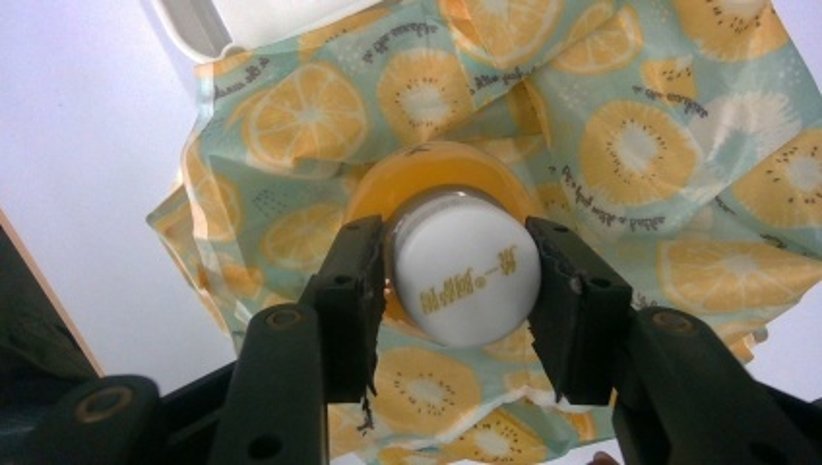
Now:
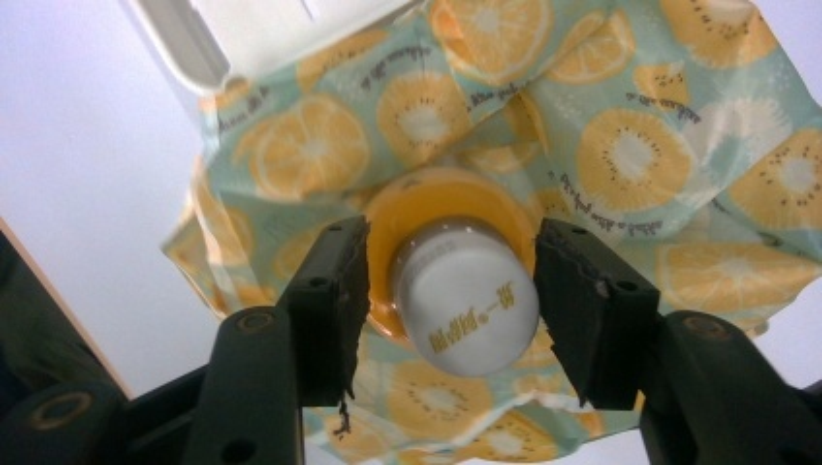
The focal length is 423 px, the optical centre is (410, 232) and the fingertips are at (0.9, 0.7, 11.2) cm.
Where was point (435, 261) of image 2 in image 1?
[430, 222]
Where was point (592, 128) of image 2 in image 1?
[596, 119]
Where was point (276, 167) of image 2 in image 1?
[269, 133]
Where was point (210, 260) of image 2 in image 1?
[196, 234]
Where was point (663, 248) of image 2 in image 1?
[665, 244]
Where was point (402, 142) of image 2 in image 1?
[401, 120]
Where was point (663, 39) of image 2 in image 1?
[672, 34]
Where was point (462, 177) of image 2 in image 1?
[462, 148]
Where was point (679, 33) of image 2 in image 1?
[689, 27]
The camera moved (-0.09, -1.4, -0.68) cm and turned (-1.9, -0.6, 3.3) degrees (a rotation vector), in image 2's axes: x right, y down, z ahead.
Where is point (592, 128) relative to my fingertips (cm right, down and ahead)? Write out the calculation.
In image 1: (596, 119)
Lens distortion: small
Corrected for the turn = (596, 119) rotated by (1.9, 0.6, -3.3) degrees = (596, 92)
Parallax in y = 92 - 128 = -36 px
Pixels from centre = 92 - 232 = -140 px
Depth = (focal length * move down - pixels from centre * move ahead) / parallax = (423 * (-1.4) - (-140) * (-0.68)) / (-36) = (-592.2 - 95.2) / (-36) = -687.4 / (-36) = 19.1 cm
Right of the camera = (x - centre x) * depth / focal length = (592 - 410) * 19.1 / 423 = 8.2 cm
Down from the camera = (y - centre y) * depth / focal length = (128 - 232) * 19.1 / 423 = -4.7 cm
Offset = (right, down, depth) - fingertips = (8.2, -4.7, 19.1) - (0.9, 0.7, 11.2) = (7.3, -5.4, 7.9) cm
Between the fingers? no
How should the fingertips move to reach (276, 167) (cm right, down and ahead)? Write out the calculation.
In image 1: (269, 133)
Lens distortion: small
Corrected for the turn = (269, 133) rotated by (1.9, 0.6, -3.3) degrees = (267, 127)
Parallax in y = 127 - 167 = -40 px
Pixels from centre = 127 - 232 = -105 px
Depth = (focal length * move down - pixels from centre * move ahead) / parallax = (423 * (-1.4) - (-105) * (-0.68)) / (-40) = (-592.2 - 71.4) / (-40) = -663.6 / (-40) = 16.6 cm
Right of the camera = (x - centre x) * depth / focal length = (276 - 410) * 16.6 / 423 = -5.3 cm
Down from the camera = (y - centre y) * depth / focal length = (167 - 232) * 16.6 / 423 = -2.6 cm
Offset = (right, down, depth) - fingertips = (-5.3, -2.6, 16.6) - (0.9, 0.7, 11.2) = (-6.2, -3.3, 5.4) cm
Between the fingers? no
